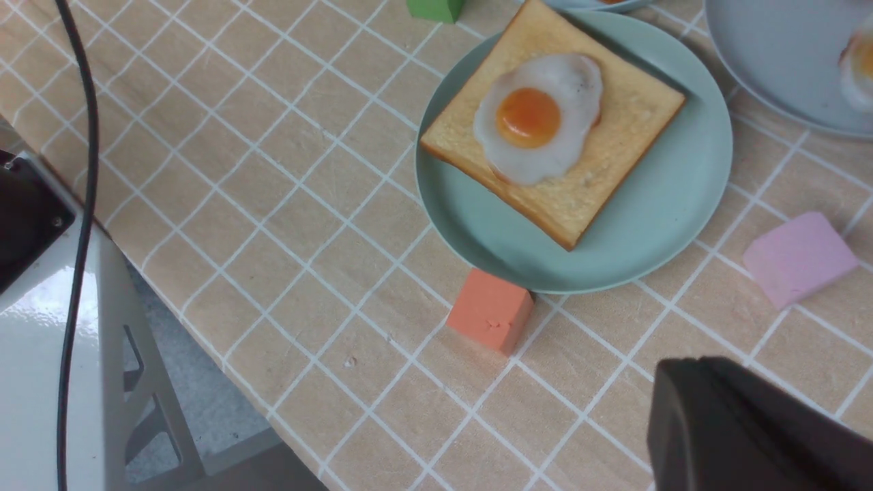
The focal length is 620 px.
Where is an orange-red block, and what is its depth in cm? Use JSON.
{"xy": [492, 307], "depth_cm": 33.6}
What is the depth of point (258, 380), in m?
0.390
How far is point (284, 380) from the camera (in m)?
0.386
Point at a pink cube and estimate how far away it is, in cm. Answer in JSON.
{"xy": [798, 258], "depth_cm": 31.0}
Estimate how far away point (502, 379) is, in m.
0.358
